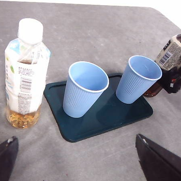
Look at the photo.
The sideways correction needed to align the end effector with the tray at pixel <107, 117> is 7.0 cm right.
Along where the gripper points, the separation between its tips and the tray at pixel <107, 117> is 28.9 cm.
